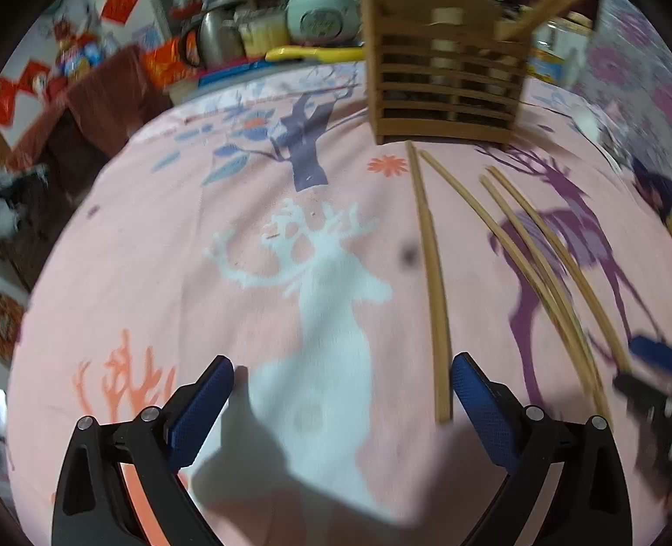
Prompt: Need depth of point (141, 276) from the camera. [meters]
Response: About 0.149 meters.

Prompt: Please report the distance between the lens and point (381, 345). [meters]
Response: About 0.117 meters.

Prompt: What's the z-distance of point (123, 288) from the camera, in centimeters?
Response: About 14.5 centimeters.

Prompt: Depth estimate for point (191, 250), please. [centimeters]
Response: About 15.6 centimeters.

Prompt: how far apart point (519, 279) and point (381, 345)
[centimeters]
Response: About 9.2 centimeters.

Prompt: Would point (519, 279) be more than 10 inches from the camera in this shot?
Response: No.

